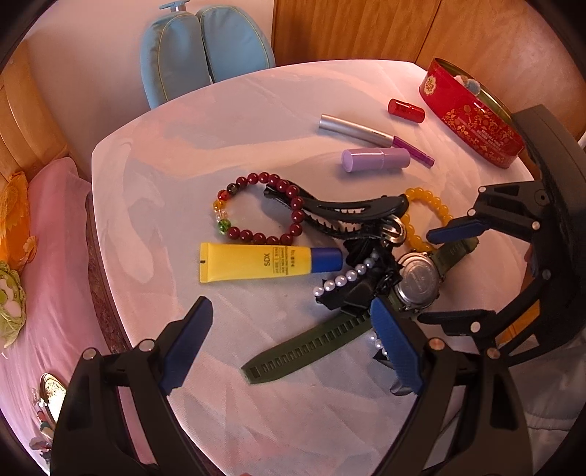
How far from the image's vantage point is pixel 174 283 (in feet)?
0.486

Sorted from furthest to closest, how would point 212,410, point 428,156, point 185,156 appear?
point 428,156 > point 185,156 > point 212,410

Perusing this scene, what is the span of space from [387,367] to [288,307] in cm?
8.9

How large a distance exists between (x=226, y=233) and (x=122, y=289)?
0.333ft

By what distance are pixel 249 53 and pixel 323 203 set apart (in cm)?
68.6

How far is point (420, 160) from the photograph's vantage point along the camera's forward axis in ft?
0.749

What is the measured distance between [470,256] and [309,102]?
0.267 meters

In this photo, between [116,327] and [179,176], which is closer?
[179,176]

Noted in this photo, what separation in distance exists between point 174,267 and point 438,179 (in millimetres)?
287

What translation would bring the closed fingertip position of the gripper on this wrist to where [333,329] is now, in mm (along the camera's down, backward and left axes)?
(26, -12, -29)

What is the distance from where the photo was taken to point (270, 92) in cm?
25.4

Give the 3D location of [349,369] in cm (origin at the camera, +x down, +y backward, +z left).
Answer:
(9.1, -13.5, -4.1)

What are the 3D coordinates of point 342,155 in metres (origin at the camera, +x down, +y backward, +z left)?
(-0.082, -0.202, -0.049)

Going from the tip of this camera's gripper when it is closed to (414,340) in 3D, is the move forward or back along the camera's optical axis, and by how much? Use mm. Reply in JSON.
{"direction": "back", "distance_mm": 58}

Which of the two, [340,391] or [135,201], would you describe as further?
[135,201]

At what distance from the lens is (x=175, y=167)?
0.191 metres

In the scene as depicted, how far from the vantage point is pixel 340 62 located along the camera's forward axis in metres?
0.330

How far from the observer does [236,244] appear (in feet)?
0.507

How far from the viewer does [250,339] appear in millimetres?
139

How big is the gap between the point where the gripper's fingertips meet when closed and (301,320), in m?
0.028

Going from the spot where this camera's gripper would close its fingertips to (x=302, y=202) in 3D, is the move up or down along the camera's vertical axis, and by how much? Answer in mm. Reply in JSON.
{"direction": "up", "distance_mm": 63}

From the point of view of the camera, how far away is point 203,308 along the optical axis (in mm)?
102

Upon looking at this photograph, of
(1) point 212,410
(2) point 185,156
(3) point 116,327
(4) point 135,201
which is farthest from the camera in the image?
(3) point 116,327

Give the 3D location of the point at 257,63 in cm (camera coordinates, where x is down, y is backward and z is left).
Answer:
(-57.7, -55.7, 10.9)

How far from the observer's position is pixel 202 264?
0.495 ft

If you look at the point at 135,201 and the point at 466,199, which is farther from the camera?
the point at 466,199

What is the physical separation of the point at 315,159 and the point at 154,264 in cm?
17.2
